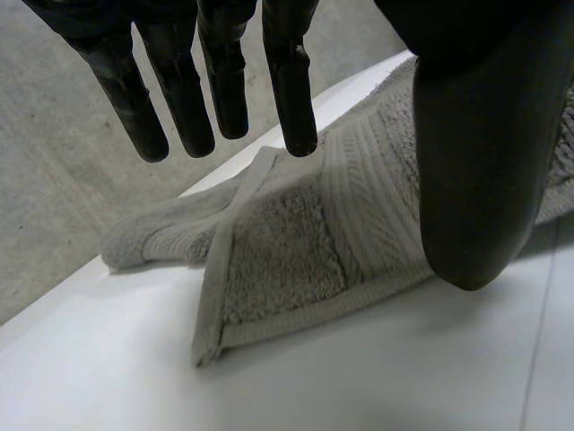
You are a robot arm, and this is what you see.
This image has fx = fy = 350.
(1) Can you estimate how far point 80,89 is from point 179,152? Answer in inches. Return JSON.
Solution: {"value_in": 6.8}
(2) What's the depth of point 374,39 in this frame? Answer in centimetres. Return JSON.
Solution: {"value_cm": 109.3}
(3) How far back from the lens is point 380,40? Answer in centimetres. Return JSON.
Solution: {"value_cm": 111.8}
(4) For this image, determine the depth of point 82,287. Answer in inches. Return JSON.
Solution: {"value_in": 15.6}
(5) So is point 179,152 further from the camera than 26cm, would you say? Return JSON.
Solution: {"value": true}
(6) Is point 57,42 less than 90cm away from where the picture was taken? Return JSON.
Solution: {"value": true}
